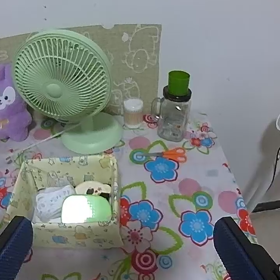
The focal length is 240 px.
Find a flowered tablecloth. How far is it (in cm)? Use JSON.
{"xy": [163, 276], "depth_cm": 38.5}
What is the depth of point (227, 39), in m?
0.586
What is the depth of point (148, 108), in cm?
74.0
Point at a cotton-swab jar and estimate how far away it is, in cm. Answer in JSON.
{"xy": [133, 113], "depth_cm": 65.7}
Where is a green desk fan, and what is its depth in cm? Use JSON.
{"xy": [64, 82], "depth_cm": 43.1}
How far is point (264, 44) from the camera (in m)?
0.586
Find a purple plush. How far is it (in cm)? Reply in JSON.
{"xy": [7, 105], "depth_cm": 60.3}
